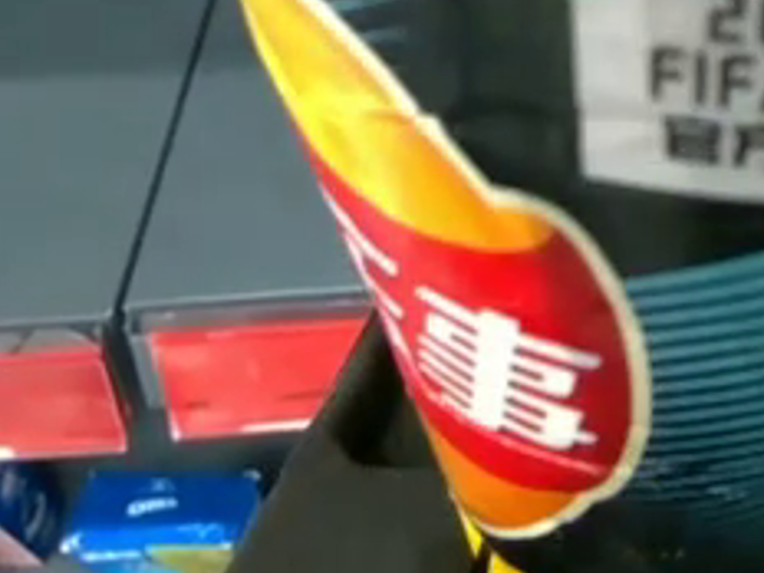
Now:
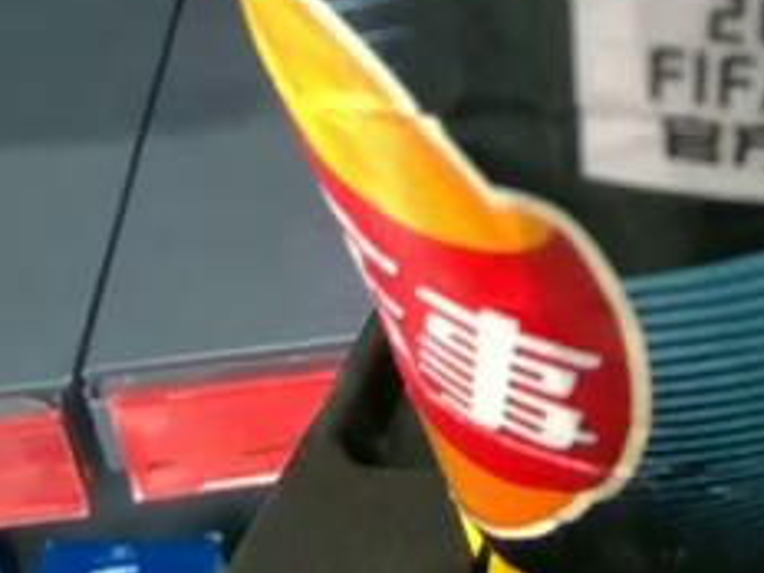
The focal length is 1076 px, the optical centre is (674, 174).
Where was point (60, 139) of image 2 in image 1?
[109, 70]
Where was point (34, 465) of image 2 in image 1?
[74, 398]
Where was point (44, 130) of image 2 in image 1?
[93, 59]
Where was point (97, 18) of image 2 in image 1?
out of view
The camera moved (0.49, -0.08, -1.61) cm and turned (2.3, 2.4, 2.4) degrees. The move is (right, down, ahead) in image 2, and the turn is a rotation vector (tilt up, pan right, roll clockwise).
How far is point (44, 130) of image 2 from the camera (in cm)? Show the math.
Same point in image 1: (93, 59)
Lens distortion: small
Corrected for the turn = (93, 59) rotated by (-2.3, -2.4, -2.4) degrees = (32, 126)
Parallax in x = 32 - 44 = -12 px
Pixels from centre = 32 - 674 = -642 px
Depth = (focal length × move right - pixels from centre × move ahead) / parallax = (1076 × 0.49 - (-642) × (-1.61)) / (-12) = (527.24 - 1033.62) / (-12) = -506.38 / (-12) = 42.2 cm
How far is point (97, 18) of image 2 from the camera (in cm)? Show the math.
Same point in image 1: out of view, so can't triangulate
Depth ≈ 46.4 cm
